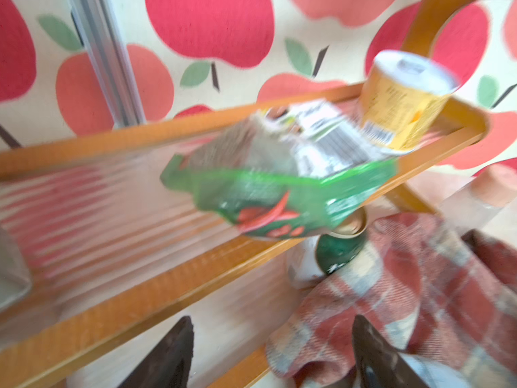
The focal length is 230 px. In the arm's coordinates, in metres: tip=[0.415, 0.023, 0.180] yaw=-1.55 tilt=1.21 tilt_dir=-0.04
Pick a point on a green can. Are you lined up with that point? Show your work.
Green can: at (339, 243)
Where the gripper would land, going straight down: (250, 374)
Offset right in the image: about 0.063 m
Offset up in the image: about 0.072 m
Image right, in the arm's axes = (cos(yaw), sin(yaw)) = (cos(-1.55), sin(-1.55)) = (0.021, -1.000)
Image up, in the arm's axes = (-sin(yaw), cos(yaw)) = (1.000, 0.021)
Move = offset right * image right + offset up * image up = 0.063 * (0.021, -1.000) + 0.072 * (1.000, 0.021) = (0.073, -0.061) m
Target = tip + move = (0.415, 0.023) + (0.073, -0.061) = (0.488, -0.038) m
Length of the move = sqrt(0.073^2 + (-0.061)^2) = 0.095 m
Lined up (within 0.02 m)? 0.095 >= 0.02, so no
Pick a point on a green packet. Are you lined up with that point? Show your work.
Green packet: at (268, 187)
Where the gripper would land, going straight down: (250, 374)
Offset right in the image: about -0.007 m, ignoring height (the point only appears right of the landing spot because of the viewpoint)
Offset up in the image: about 0.035 m
Image right, in the arm's axes = (cos(yaw), sin(yaw)) = (cos(-1.55), sin(-1.55)) = (0.021, -1.000)
Image up, in the arm's axes = (-sin(yaw), cos(yaw)) = (1.000, 0.021)
Move = offset right * image right + offset up * image up = -0.007 * (0.021, -1.000) + 0.035 * (1.000, 0.021) = (0.035, 0.008) m
Target = tip + move = (0.415, 0.023) + (0.035, 0.008) = (0.450, 0.031) m
Length of the move = sqrt(0.035^2 + 0.008^2) = 0.036 m
Lined up (within 0.02 m)? 0.036 >= 0.02, so no
